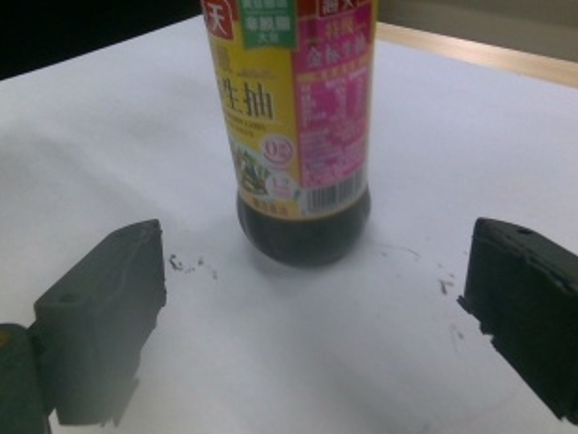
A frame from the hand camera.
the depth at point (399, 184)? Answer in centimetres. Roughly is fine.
24 centimetres.
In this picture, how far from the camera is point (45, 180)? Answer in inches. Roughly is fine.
11 inches.
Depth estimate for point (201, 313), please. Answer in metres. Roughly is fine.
0.18 metres.
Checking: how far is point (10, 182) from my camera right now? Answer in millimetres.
274 millimetres.
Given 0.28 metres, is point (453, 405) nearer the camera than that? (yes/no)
Yes.
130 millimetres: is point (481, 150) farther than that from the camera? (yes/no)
Yes.
